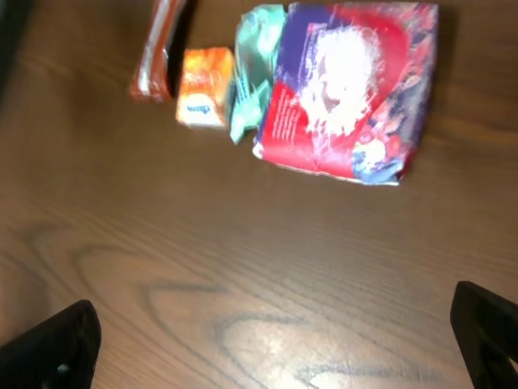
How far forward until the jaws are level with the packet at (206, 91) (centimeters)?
26.8 centimeters.

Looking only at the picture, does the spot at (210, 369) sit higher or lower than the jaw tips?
Lower.

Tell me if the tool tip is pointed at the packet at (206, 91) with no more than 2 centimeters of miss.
No.

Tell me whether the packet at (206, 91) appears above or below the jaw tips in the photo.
Above.

